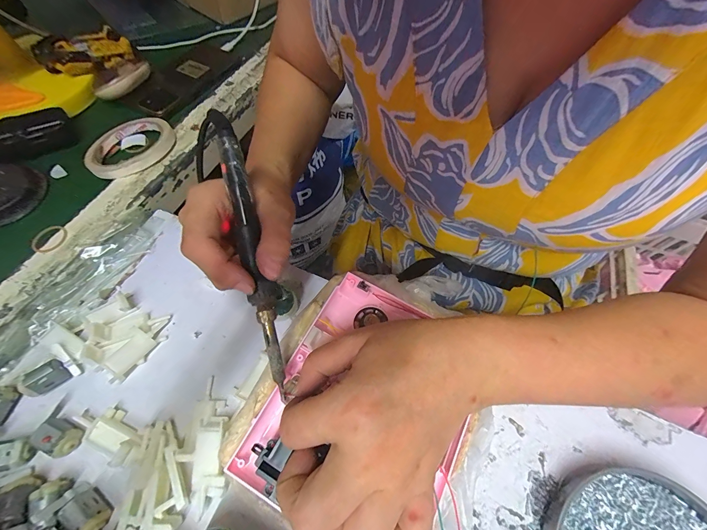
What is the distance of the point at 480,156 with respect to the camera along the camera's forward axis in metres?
0.189

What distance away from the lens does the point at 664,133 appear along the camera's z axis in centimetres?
14.4

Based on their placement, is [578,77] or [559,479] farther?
[559,479]

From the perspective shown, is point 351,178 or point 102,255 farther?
point 351,178

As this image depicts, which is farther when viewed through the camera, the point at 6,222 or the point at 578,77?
the point at 6,222

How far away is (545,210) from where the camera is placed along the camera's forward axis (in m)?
0.193

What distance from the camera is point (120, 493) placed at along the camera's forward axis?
0.206m

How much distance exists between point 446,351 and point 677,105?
6.26 inches

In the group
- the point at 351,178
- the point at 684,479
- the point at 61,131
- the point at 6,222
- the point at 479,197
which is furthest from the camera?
the point at 351,178

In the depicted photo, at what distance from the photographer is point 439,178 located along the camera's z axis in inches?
8.39

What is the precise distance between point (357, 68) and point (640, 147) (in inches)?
6.68

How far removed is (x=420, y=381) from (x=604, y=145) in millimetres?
158

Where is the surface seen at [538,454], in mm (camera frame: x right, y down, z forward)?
(148, 151, 237)

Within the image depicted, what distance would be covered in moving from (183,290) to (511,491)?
1.076 feet

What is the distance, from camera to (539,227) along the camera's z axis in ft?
0.670

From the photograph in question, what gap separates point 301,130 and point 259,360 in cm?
23.8

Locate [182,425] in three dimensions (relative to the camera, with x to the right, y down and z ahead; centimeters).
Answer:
(-13.6, 12.7, 23.5)

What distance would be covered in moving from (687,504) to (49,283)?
53.8 cm

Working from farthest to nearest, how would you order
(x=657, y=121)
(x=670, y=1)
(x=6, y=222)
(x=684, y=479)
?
(x=6, y=222)
(x=684, y=479)
(x=657, y=121)
(x=670, y=1)

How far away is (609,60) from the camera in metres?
0.137

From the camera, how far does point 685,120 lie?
0.139m

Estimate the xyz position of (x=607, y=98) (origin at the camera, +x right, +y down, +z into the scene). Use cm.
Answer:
(12.4, -8.1, 14.6)

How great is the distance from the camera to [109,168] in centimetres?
32.5
